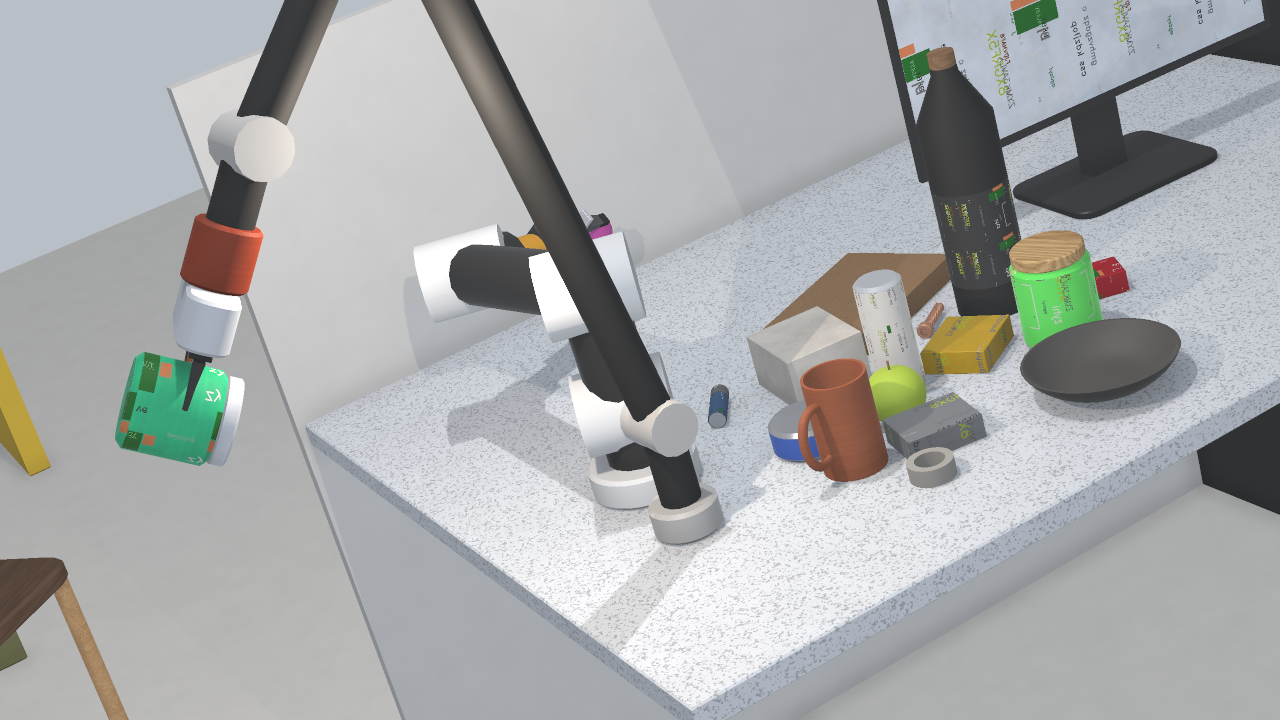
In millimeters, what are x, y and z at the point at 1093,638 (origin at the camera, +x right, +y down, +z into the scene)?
(672, 412, 3249)

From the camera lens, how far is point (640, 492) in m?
2.30

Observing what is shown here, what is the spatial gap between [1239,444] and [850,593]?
61.76 inches

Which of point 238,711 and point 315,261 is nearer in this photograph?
point 315,261

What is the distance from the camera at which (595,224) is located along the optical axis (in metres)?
2.67

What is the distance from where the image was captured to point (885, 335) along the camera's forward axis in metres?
2.35

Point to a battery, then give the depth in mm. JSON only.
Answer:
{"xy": [718, 406], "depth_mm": 2441}

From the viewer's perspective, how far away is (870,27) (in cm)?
303.8

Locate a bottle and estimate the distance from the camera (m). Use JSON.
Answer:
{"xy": [968, 188], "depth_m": 2.436}

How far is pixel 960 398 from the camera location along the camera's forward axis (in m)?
2.29

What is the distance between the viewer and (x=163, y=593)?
4220mm

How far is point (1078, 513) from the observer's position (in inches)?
83.31

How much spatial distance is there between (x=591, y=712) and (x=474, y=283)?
883 millimetres

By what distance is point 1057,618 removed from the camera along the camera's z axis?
3323 mm

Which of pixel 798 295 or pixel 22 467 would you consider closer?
pixel 798 295

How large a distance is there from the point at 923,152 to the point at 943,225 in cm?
8.8

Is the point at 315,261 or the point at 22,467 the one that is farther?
the point at 22,467

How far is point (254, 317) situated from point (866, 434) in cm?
86.1

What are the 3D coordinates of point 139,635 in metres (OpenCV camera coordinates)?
(-0.932, 0.513, 4.087)
